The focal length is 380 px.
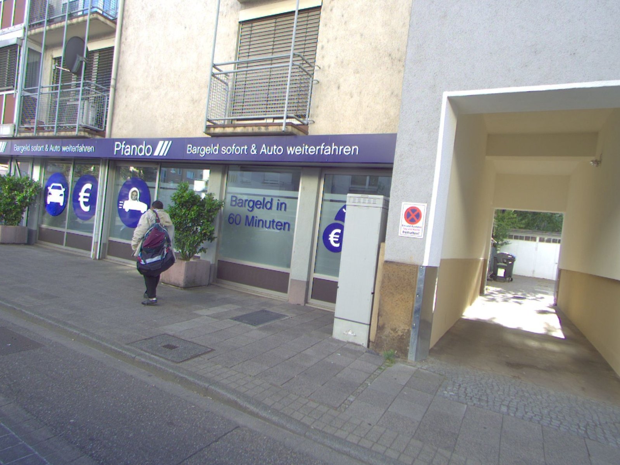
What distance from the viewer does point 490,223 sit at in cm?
1370

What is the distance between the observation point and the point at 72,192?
34.6 feet

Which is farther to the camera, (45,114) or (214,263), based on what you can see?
(45,114)

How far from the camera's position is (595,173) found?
27.2ft

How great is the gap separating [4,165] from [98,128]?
624 centimetres

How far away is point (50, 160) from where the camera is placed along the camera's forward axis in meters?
11.5

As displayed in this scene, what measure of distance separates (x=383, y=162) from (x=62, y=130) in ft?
27.3

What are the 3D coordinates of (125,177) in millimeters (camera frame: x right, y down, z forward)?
(-4811, -1373, 10039)

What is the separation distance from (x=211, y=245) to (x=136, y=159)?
2.58 metres

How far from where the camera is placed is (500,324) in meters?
7.86

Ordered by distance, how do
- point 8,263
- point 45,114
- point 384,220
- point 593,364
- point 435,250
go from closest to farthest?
point 435,250 → point 384,220 → point 593,364 → point 8,263 → point 45,114

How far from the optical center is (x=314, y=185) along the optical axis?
6.90 meters

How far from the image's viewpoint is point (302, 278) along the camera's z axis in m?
6.89

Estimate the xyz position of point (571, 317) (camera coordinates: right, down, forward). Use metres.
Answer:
(6.61, 2.07, 9.56)

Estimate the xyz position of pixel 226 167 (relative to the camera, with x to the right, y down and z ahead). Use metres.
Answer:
(-1.74, -1.30, 7.98)

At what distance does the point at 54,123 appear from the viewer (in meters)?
10.9

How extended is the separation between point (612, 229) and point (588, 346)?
2017 mm

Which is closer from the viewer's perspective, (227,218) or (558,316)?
(227,218)

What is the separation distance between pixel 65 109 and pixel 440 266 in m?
9.90

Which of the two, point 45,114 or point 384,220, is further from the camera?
point 45,114

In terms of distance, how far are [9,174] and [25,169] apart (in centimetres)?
80

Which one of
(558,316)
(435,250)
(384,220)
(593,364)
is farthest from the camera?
(558,316)

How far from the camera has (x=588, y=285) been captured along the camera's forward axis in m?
8.02
